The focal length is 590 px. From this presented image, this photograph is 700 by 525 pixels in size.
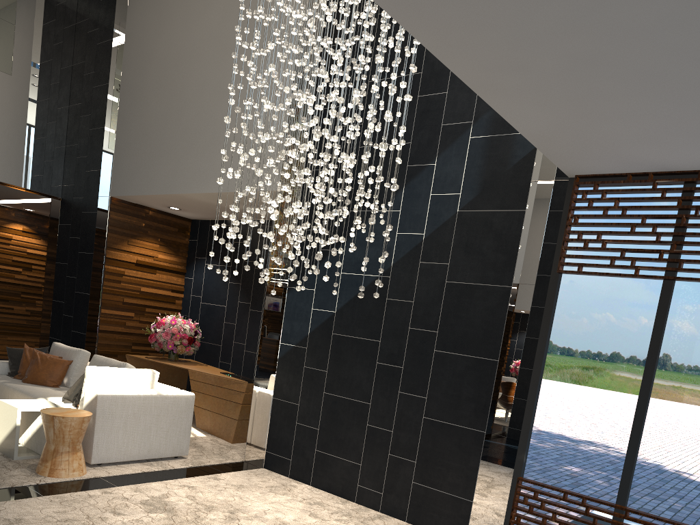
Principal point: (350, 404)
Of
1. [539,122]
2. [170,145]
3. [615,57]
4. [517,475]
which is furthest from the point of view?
[170,145]

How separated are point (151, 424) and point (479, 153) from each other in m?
3.72

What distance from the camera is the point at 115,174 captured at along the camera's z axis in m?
7.75

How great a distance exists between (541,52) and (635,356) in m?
2.12

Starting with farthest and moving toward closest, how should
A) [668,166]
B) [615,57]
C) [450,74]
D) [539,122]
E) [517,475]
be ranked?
1. [450,74]
2. [517,475]
3. [668,166]
4. [539,122]
5. [615,57]

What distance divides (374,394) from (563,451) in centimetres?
170

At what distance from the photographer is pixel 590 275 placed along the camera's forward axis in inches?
157

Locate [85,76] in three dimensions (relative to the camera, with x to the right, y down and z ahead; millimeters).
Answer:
(-3690, -4567, 8211)

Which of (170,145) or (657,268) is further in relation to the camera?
(170,145)

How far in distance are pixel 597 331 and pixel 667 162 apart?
43.0 inches

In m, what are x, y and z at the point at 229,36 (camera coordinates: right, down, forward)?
(-1.30, -3.95, 6.34)

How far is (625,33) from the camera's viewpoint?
2.22m

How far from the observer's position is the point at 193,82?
265 inches

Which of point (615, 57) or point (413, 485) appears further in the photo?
point (413, 485)

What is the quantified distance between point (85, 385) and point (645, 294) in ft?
15.1

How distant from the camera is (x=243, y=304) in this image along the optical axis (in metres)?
8.15

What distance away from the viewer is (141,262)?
8.33m

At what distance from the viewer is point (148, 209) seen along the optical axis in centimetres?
826

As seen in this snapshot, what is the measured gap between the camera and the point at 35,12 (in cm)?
794

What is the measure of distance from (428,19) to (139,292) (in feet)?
22.8

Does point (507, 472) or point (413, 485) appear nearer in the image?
point (507, 472)

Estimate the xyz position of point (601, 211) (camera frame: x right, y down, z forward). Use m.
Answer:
(1.71, -1.31, 4.00)

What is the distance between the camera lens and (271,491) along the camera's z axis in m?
5.30
